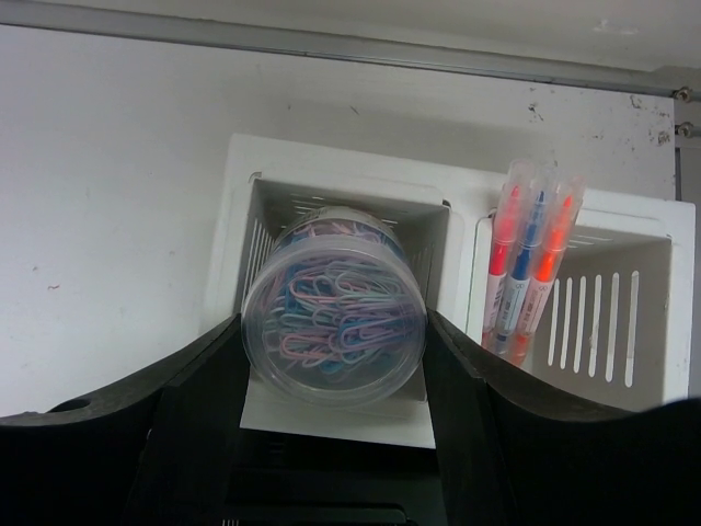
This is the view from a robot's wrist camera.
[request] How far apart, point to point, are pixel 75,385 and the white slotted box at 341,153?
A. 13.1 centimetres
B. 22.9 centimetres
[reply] B
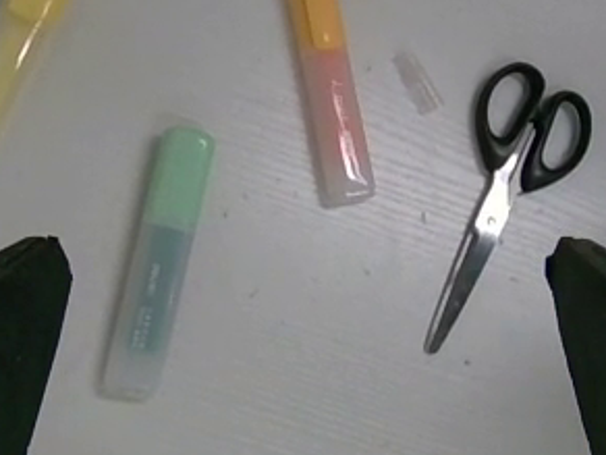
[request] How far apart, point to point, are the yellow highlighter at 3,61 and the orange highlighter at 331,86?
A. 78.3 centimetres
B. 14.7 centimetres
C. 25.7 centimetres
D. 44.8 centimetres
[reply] B
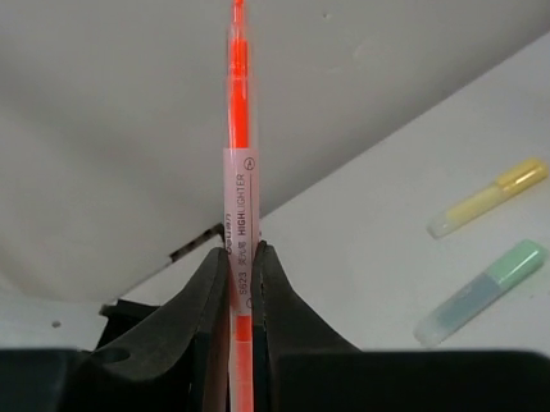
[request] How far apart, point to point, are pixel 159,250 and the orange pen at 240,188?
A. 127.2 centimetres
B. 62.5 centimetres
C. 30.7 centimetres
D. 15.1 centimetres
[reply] B
